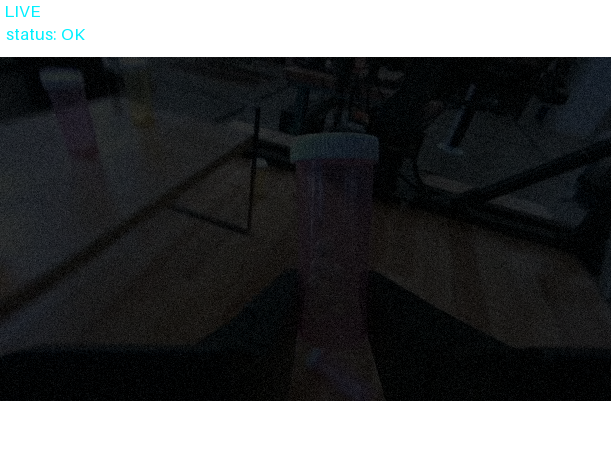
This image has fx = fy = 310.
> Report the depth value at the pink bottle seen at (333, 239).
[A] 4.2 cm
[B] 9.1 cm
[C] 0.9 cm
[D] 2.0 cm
[B]
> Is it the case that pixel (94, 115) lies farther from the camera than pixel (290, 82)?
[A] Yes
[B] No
[B]
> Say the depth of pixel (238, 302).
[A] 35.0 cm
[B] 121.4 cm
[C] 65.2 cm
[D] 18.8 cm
[A]
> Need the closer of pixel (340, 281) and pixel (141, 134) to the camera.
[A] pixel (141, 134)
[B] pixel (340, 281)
[B]
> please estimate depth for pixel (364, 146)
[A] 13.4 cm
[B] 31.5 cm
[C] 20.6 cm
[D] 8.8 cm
[D]
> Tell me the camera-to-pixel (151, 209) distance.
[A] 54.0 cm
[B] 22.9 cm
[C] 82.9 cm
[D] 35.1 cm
[B]
